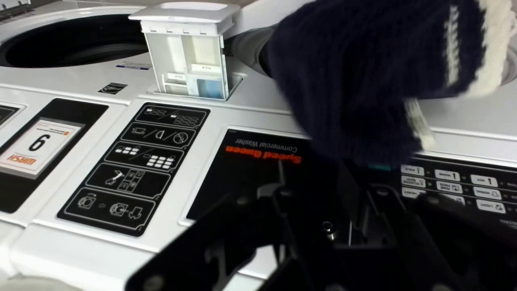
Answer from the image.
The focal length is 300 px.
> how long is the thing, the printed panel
196 millimeters
